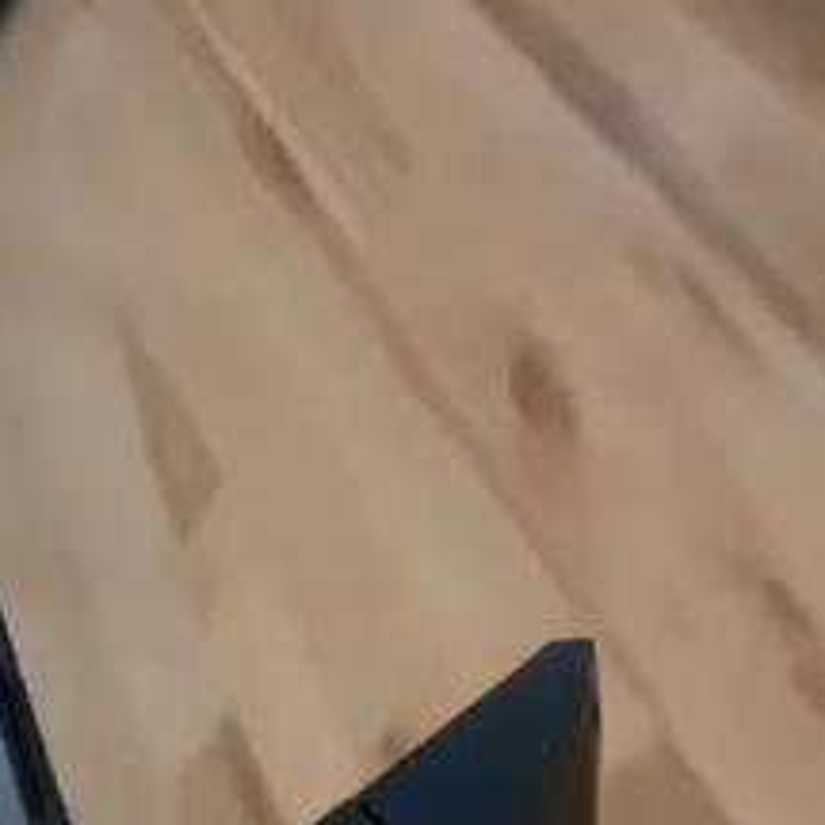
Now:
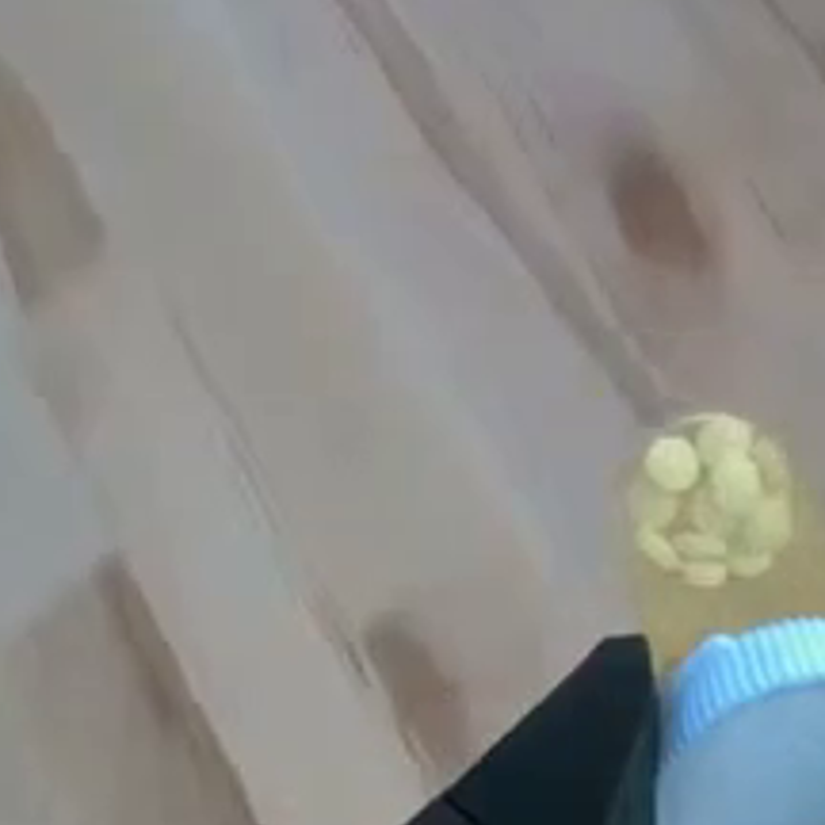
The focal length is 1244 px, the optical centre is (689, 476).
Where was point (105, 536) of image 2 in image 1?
[224, 694]
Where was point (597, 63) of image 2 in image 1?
[499, 293]
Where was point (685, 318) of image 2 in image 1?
[562, 472]
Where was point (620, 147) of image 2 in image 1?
[514, 354]
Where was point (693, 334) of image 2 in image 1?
[568, 483]
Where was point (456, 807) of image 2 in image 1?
on the gripper
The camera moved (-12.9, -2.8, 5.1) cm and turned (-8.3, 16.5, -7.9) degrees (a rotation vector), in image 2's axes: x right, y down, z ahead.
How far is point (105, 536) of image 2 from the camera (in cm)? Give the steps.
Same point in image 1: (224, 694)
Lens distortion: small
Without the rotation = (224, 694) rotated by (8.3, -16.5, 7.9) degrees = (-257, 429)
Shift in x = -257 - 105 = -362 px
Pixels from centre = -257 - 689 = -946 px
Depth = (focal length * move right - pixels from centre * move ahead) / shift = (1244 * (-12.9) - (-946) * 5.1) / (-362) = (-16047.6 - (-4824.6)) / (-362) = -11223 / (-362) = 31.0 cm
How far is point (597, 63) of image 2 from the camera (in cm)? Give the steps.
Same point in image 1: (499, 293)
Lens distortion: small
Without the rotation = (499, 293) rotated by (8.3, -16.5, 7.9) degrees = (135, 22)
Shift in x = 135 - 597 = -462 px
Pixels from centre = 135 - 689 = -554 px
Depth = (focal length * move right - pixels from centre * move ahead) / shift = (1244 * (-12.9) - (-554) * 5.1) / (-462) = (-16047.6 - (-2825.4)) / (-462) = -13222.2 / (-462) = 28.6 cm
